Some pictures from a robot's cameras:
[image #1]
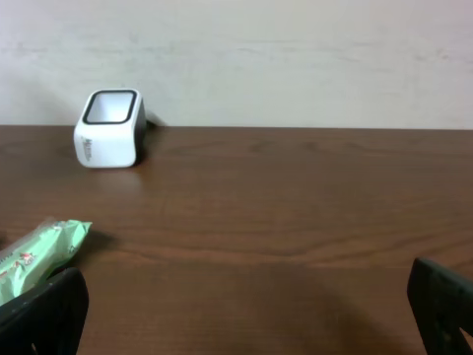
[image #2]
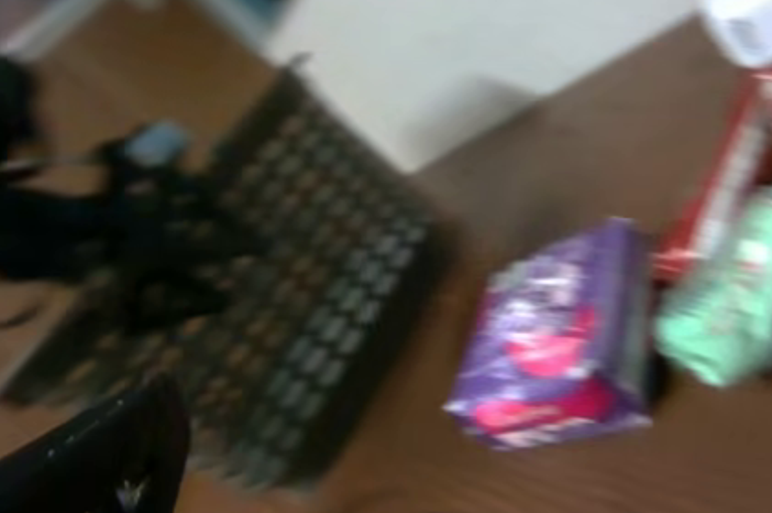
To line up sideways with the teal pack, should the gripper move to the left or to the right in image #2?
right
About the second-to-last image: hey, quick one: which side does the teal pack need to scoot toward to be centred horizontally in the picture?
right
